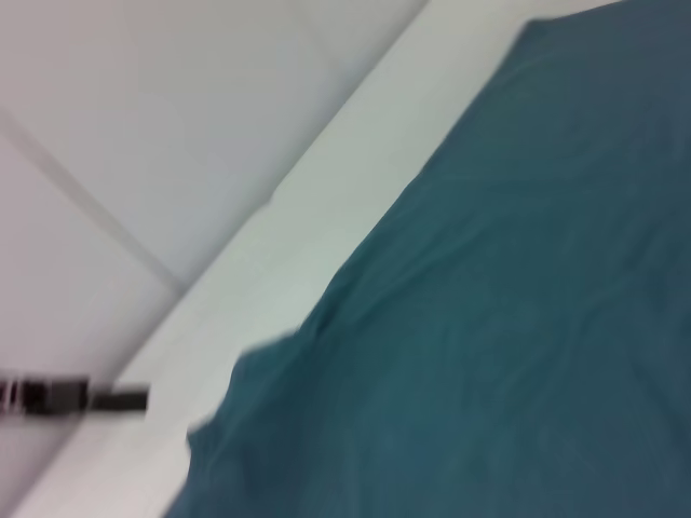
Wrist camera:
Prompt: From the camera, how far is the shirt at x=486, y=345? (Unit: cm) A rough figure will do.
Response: 44cm

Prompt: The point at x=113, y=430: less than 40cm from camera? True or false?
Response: false

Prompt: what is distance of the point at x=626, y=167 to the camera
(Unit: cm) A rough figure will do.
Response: 47cm

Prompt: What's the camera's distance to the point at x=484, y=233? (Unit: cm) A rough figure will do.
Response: 52cm

